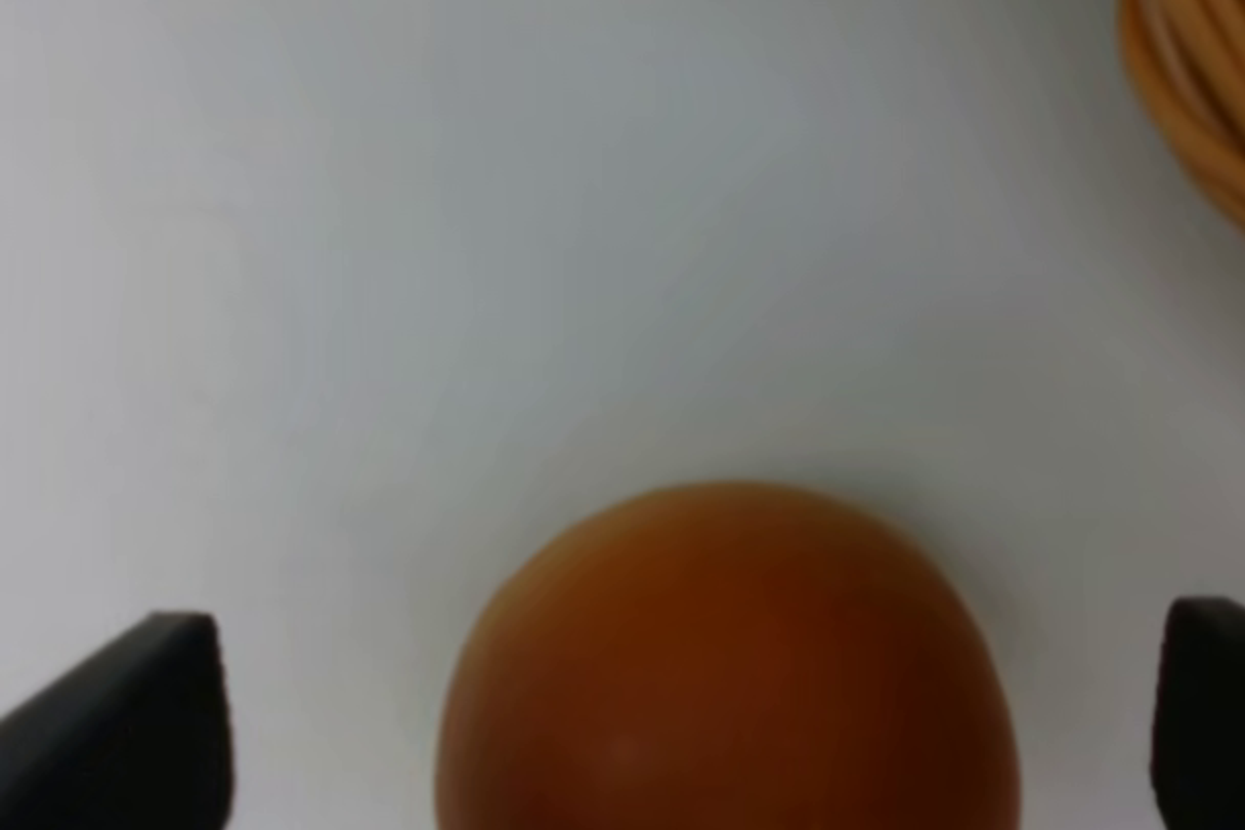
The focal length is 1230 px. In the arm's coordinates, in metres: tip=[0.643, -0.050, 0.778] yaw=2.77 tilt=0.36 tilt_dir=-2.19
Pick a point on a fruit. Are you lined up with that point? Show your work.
Fruit: at (727, 667)
Spot straight below the gripper: (667, 600)
Error right in the picture ~ 0.006 m
Error up in the picture ~ -0.006 m
Picture right, in the arm's axes = (cos(yaw), sin(yaw)) = (cos(2.77), sin(2.77)) = (-0.932, 0.363)
Picture up, in the arm's axes = (-sin(yaw), cos(yaw)) = (-0.363, -0.932)
Move = error right * picture right + error up * picture up = 0.006 * (-0.932, 0.363) + (-0.006) * (-0.363, -0.932) = (-0.003, 0.008) m
Target = tip + move = (0.643, -0.050) + (-0.003, 0.008) = (0.640, -0.042) m
Distance to move = sqrt((-0.003)**2 + 0.008**2) = 0.009 m
Lined up (within 0.02 m)? 0.009 < 0.02, so yes
